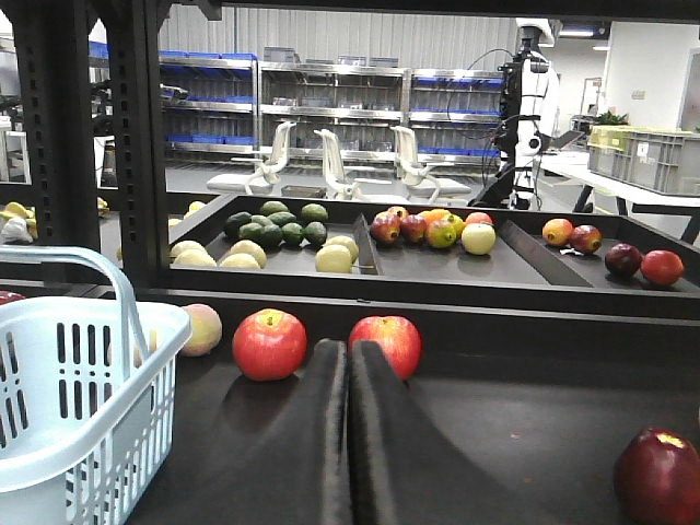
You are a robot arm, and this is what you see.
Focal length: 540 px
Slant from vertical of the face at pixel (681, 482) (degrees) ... 26°
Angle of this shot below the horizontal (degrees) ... 18°
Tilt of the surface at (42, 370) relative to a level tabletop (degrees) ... 85°
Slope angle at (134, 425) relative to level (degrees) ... 84°
